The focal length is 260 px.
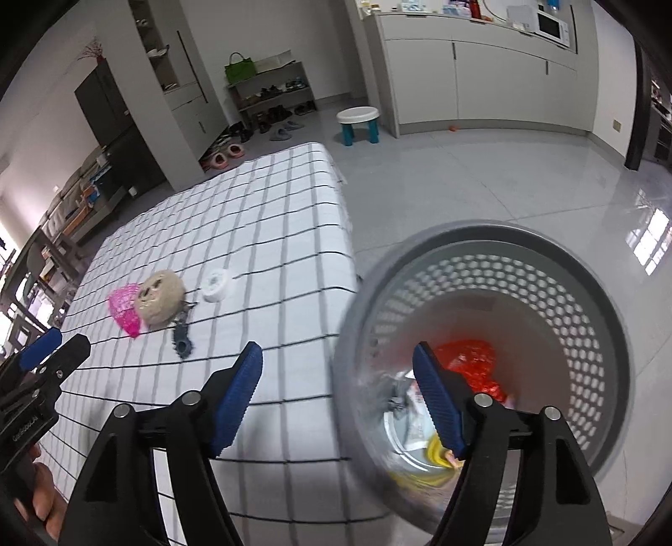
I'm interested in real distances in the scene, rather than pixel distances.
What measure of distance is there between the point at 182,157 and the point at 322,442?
2.219 meters

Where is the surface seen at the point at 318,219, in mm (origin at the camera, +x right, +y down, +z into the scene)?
(-22, -79, 298)

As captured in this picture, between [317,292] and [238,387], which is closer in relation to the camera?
[238,387]

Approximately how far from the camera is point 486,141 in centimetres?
120.7

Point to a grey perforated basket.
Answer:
(609, 318)

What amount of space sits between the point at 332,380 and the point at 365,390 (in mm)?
26

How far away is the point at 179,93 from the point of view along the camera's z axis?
1352mm

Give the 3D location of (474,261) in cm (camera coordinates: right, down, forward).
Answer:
(14.2, -2.6, 23.9)

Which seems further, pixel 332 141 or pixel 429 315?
pixel 332 141

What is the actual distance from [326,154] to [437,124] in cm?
134.3

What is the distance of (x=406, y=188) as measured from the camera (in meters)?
1.047

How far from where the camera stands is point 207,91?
1.854 m

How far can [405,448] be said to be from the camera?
316mm

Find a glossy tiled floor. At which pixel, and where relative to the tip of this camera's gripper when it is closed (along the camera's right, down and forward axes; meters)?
[483,176], offset (0.691, -0.559, 0.874)

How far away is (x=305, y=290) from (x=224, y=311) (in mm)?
90

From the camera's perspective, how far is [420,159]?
117.9 centimetres

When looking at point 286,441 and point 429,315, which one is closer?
point 286,441

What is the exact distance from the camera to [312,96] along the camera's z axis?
215.8cm

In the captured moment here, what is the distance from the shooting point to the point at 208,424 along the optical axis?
6.4 centimetres
